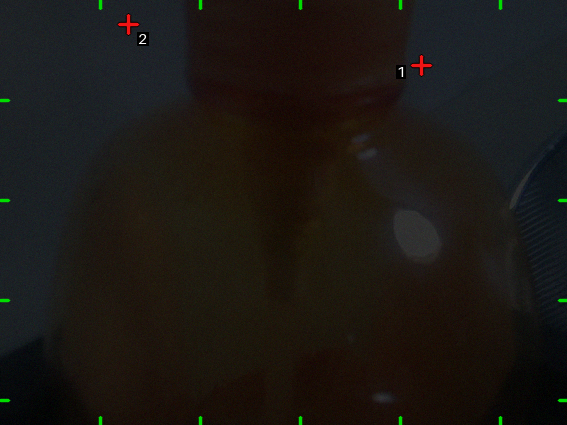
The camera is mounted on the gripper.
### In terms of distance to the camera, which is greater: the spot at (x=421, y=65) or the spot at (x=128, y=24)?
spot at (x=421, y=65)

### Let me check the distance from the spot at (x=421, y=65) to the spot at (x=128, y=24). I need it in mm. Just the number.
240

